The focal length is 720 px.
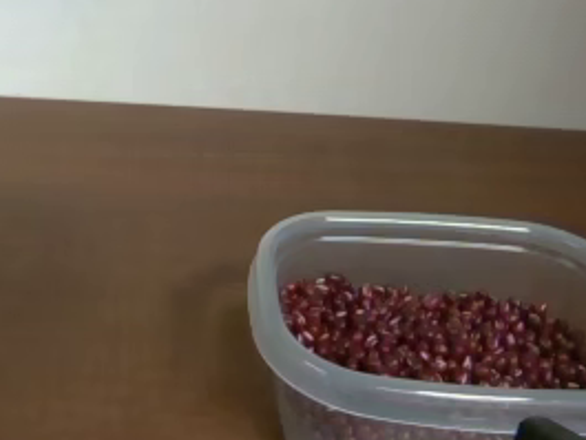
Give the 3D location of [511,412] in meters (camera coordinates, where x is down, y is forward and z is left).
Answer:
(0.063, 0.257, -0.071)

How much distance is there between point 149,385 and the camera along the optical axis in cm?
33.6

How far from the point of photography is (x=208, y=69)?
606 millimetres

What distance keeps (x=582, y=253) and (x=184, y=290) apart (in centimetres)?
19.7

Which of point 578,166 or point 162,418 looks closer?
point 162,418

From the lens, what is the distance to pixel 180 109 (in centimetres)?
61.5

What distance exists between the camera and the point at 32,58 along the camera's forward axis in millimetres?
582

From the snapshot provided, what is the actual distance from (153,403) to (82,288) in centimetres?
9.4

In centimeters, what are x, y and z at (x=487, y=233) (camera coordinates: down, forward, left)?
(0.6, 35.1, -8.7)

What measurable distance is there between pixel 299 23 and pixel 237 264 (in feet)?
0.825

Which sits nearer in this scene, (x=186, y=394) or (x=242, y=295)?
(x=186, y=394)

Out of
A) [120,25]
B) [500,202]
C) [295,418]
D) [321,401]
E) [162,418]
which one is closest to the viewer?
[321,401]

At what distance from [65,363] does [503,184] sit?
1.179 ft

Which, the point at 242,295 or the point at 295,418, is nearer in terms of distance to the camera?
the point at 295,418

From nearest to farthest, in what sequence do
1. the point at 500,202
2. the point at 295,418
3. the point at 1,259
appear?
1. the point at 295,418
2. the point at 1,259
3. the point at 500,202

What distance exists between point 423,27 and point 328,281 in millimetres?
337

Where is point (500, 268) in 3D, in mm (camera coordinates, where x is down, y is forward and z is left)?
(22, 356, -94)

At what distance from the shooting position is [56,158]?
514 millimetres

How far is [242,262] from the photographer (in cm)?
43.4

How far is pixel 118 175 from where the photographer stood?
0.502 metres

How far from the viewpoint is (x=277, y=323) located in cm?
27.5

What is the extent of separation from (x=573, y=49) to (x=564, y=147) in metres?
0.081

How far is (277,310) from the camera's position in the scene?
0.928 ft
